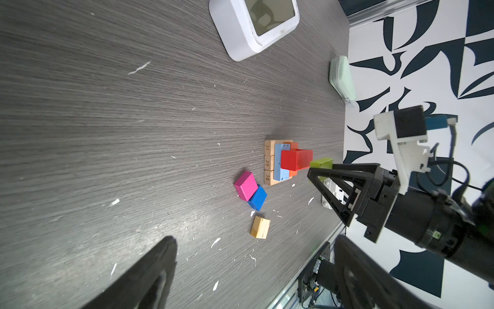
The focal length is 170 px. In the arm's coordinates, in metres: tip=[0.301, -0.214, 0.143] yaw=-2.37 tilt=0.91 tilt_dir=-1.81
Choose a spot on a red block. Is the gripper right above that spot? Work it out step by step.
Red block: pixel (296, 159)
Where the gripper would land: (159, 197)
Gap right in the image ≈ 0.189 m
Gap up in the image ≈ 0.027 m
Image right, in the arm's axes = (cos(yaw), sin(yaw)) = (cos(-2.37), sin(-2.37)) = (-0.717, -0.697)
Image up, in the arm's axes = (-sin(yaw), cos(yaw)) = (0.697, -0.717)
Move = gap right × image right + gap up × image up = 0.189 × (-0.717, -0.697) + 0.027 × (0.697, -0.717) = (-0.117, -0.151) m
Goal = tip + move = (0.301, -0.214) + (-0.117, -0.151) = (0.184, -0.365) m
Distance to move = √((-0.117)² + (-0.151)²) = 0.191 m
Lined up (within 0.02 m)? 0.191 ≥ 0.02, so no
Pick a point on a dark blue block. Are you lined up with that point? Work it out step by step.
Dark blue block: pixel (256, 202)
Where the gripper would land: (159, 197)
Gap right in the image ≈ 0.139 m
Gap up in the image ≈ -0.036 m
Image right, in the arm's axes = (cos(yaw), sin(yaw)) = (cos(-2.37), sin(-2.37)) = (-0.717, -0.697)
Image up, in the arm's axes = (-sin(yaw), cos(yaw)) = (0.697, -0.717)
Move = gap right × image right + gap up × image up = 0.139 × (-0.717, -0.697) + (-0.036) × (0.697, -0.717) = (-0.125, -0.071) m
Goal = tip + move = (0.301, -0.214) + (-0.125, -0.071) = (0.176, -0.285) m
Distance to move = √((-0.125)² + (-0.071)²) = 0.144 m
Lined up (within 0.02 m)? 0.144 ≥ 0.02, so no
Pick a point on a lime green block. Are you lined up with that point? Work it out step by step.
Lime green block: pixel (323, 163)
Where the gripper would land: (159, 197)
Gap right in the image ≈ 0.186 m
Gap up in the image ≈ 0.024 m
Image right, in the arm's axes = (cos(yaw), sin(yaw)) = (cos(-2.37), sin(-2.37)) = (-0.717, -0.697)
Image up, in the arm's axes = (-sin(yaw), cos(yaw)) = (0.697, -0.717)
Move = gap right × image right + gap up × image up = 0.186 × (-0.717, -0.697) + 0.024 × (0.697, -0.717) = (-0.117, -0.147) m
Goal = tip + move = (0.301, -0.214) + (-0.117, -0.147) = (0.184, -0.361) m
Distance to move = √((-0.117)² + (-0.147)²) = 0.188 m
Lined up (within 0.02 m)? 0.188 ≥ 0.02, so no
